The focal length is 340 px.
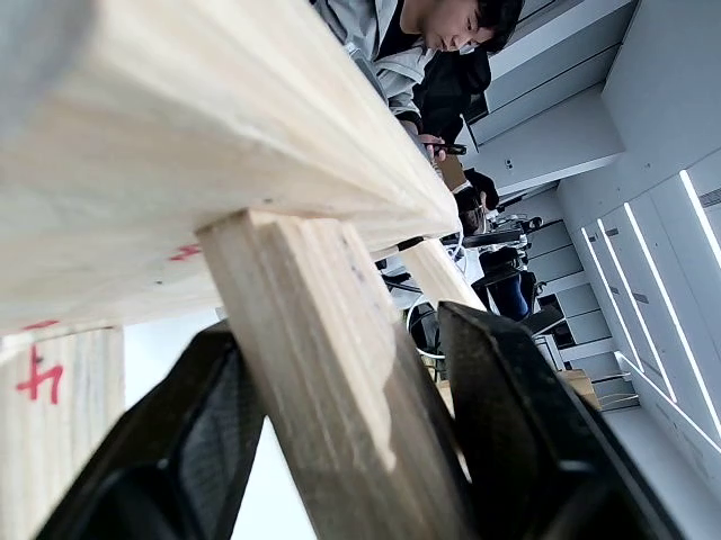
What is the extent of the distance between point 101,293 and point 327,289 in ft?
0.257

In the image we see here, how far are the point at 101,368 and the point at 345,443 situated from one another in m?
0.140

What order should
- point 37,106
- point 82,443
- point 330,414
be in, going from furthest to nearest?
1. point 82,443
2. point 330,414
3. point 37,106

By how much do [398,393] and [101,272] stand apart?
7.3 centimetres

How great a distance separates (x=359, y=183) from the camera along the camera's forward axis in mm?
73

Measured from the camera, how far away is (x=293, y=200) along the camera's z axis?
68 millimetres

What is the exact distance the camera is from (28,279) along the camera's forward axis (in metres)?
0.074

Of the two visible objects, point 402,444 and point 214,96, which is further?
point 402,444

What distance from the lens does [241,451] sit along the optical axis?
0.236 feet

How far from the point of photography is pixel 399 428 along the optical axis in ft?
0.206

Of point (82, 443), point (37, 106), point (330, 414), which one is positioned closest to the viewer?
point (37, 106)

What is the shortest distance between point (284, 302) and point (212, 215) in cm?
2.1

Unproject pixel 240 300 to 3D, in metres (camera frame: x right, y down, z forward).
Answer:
(-0.023, 0.002, 0.066)

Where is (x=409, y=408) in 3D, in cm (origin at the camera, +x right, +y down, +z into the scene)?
(1.0, 2.3, 6.7)

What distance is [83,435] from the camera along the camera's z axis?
13.5 centimetres

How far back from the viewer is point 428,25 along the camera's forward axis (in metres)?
0.931

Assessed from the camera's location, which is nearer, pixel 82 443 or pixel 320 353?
pixel 320 353

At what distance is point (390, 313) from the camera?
0.081m

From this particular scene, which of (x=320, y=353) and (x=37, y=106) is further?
(x=320, y=353)

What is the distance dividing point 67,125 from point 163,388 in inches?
1.68

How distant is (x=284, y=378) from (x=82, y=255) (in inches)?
1.85

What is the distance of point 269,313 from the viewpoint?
0.210ft

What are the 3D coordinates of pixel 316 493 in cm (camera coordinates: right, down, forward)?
(-0.8, 3.7, 6.2)
